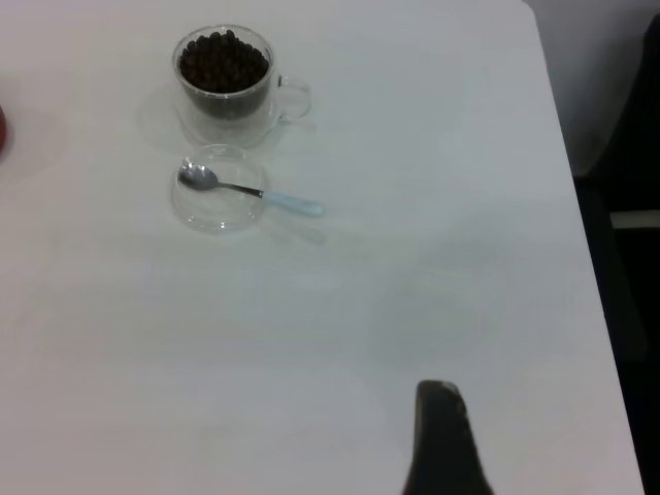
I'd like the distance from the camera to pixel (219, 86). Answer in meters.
0.53 m
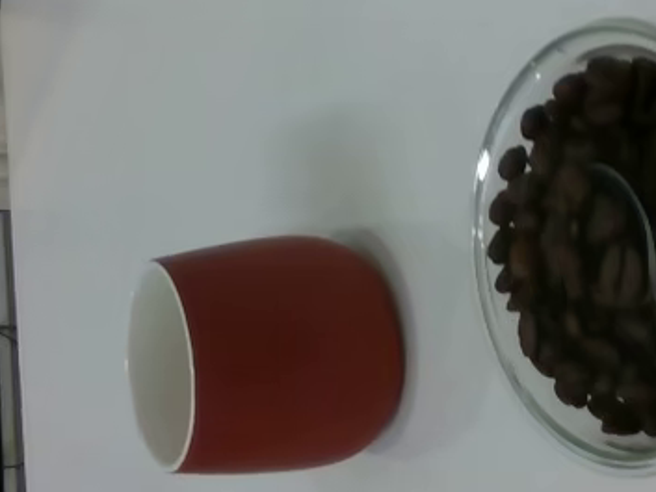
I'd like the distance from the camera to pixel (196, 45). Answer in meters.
0.60 m
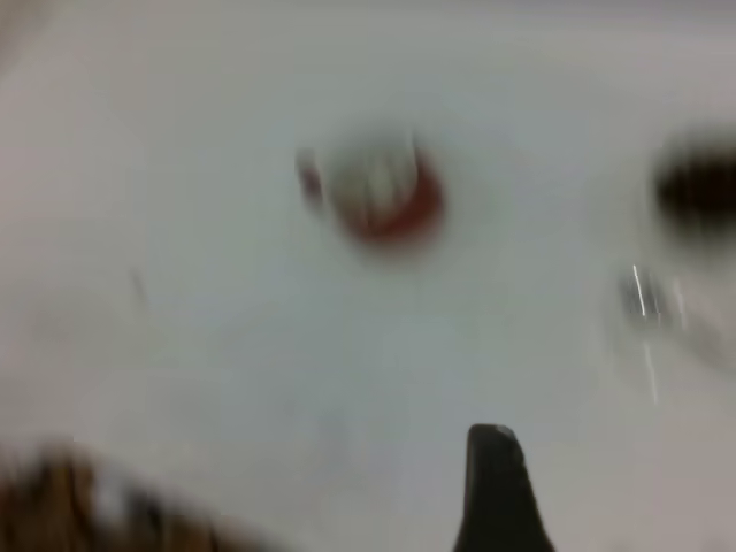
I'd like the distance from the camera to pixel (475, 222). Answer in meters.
0.56 m
